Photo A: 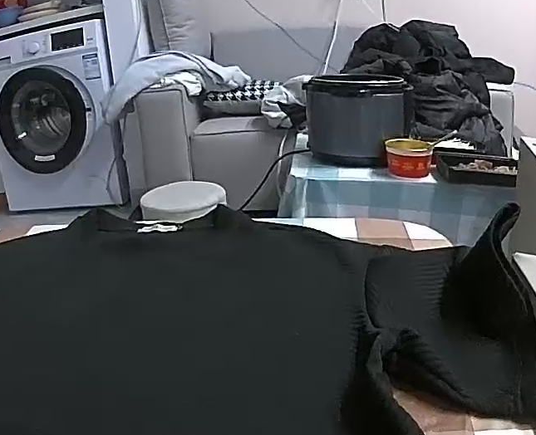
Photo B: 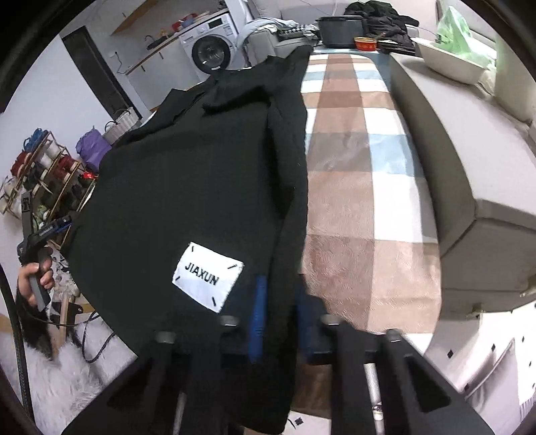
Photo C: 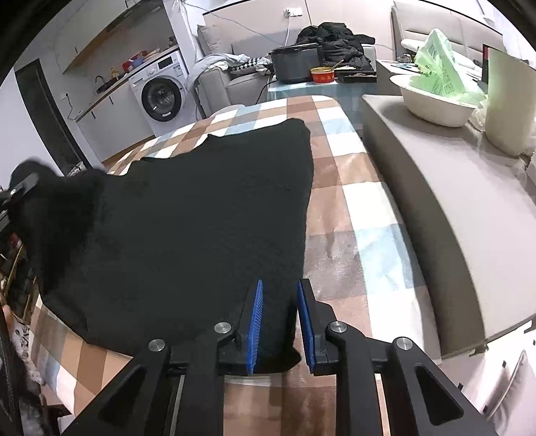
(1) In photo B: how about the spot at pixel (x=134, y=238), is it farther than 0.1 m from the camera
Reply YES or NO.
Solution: YES
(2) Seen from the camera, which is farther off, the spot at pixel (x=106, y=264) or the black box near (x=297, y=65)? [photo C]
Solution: black box near (x=297, y=65)
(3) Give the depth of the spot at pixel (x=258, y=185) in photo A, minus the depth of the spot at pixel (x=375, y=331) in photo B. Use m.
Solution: 1.92
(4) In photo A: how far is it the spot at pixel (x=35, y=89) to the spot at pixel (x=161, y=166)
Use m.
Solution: 0.80
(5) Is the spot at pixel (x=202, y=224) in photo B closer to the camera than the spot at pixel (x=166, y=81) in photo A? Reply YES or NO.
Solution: YES
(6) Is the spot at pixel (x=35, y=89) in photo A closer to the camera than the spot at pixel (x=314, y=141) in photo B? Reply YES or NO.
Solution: NO
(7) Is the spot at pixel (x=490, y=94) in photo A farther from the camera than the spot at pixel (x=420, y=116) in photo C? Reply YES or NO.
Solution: YES
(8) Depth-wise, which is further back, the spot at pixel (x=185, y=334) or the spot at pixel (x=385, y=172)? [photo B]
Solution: spot at pixel (x=385, y=172)
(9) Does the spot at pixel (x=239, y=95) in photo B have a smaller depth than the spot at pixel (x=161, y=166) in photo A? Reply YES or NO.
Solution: YES
